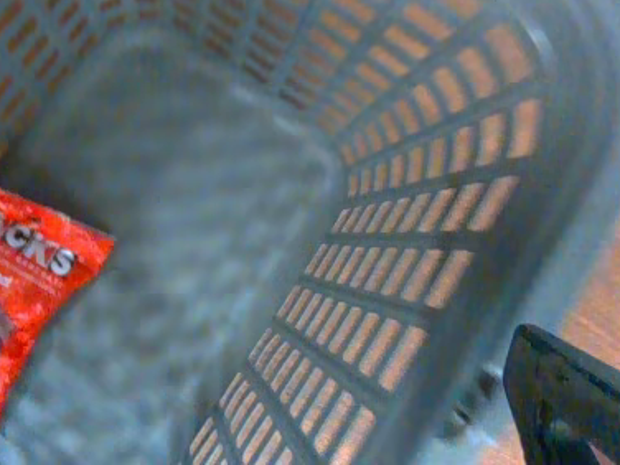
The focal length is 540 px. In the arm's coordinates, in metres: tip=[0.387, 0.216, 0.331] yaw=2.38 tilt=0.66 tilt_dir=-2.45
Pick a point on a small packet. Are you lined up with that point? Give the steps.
Small packet: pixel (9, 259)
Where the gripper would land if it went straight down: (207, 294)
Offset right in the picture ≈ -0.135 m
Offset up in the picture ≈ 0.024 m
Picture right, in the arm's axes = (cos(yaw), sin(yaw)) = (cos(2.38), sin(2.38)) = (-0.724, 0.690)
Picture up, in the arm's axes = (-sin(yaw), cos(yaw)) = (-0.690, -0.724)
Move = offset right × picture right + offset up × picture up = -0.135 × (-0.724, 0.690) + 0.024 × (-0.690, -0.724) = (0.081, -0.111) m
New position = tip + move = (0.387, 0.216) + (0.081, -0.111) = (0.468, 0.105) m
Length of the move = √(0.081² + (-0.111)²) = 0.137 m
Lined up (within 0.02 m)? 0.137 ≥ 0.02, so no
